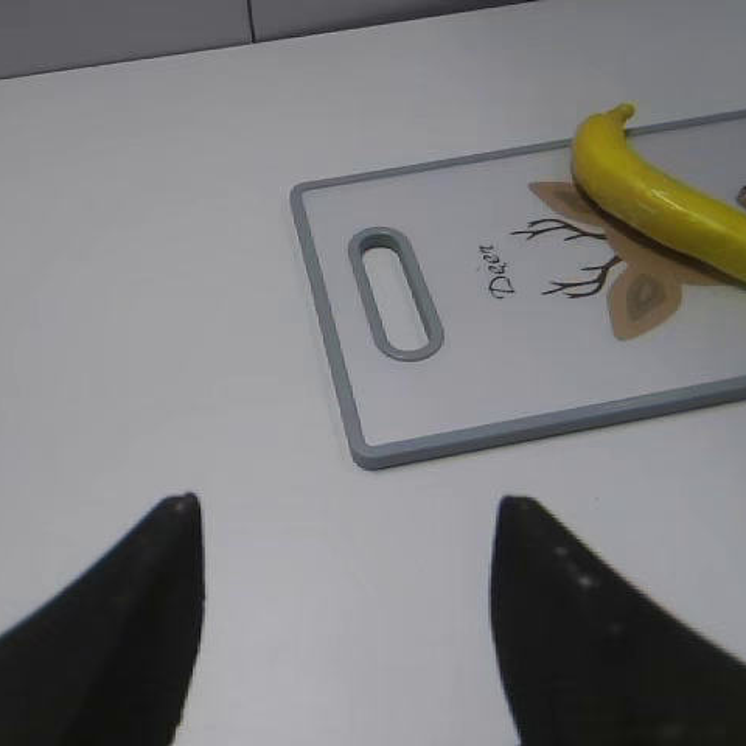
Operator: Report the depth value at the grey-rimmed board @ (522, 361). Report lengths in centimeters.
Robot: 41.6 cm
Operator: Lateral shift needed to align the end effector with the grey-rimmed board @ (522, 361), in centimeters?
Robot: 10.0 cm right
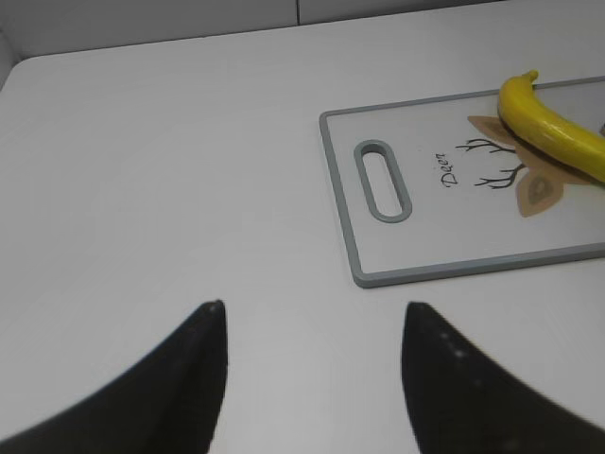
Operator: Report the depth value at the grey-rimmed board @ (486, 205). Report lengths in centimeters.
Robot: 42.4 cm
Operator: Lateral shift needed to align the end effector with the grey-rimmed board @ (486, 205), in centimeters?
Robot: 16.1 cm right
